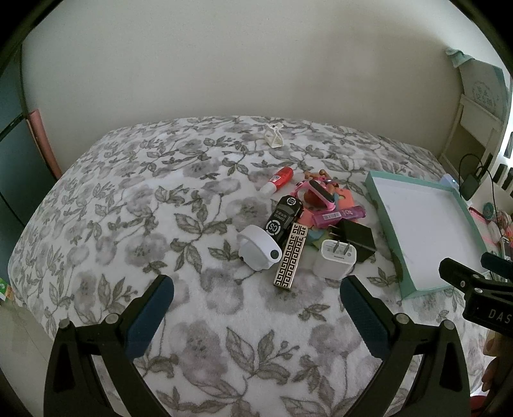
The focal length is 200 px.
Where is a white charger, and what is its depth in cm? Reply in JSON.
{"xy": [333, 260], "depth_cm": 19.6}
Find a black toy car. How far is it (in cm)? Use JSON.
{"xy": [284, 216], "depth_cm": 23.9}
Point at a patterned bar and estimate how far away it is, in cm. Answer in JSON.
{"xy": [290, 254], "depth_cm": 22.3}
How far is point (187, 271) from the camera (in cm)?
23.3
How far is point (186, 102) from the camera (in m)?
0.553
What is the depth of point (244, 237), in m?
0.217
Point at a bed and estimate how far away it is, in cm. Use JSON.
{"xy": [128, 224], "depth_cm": 28.3}
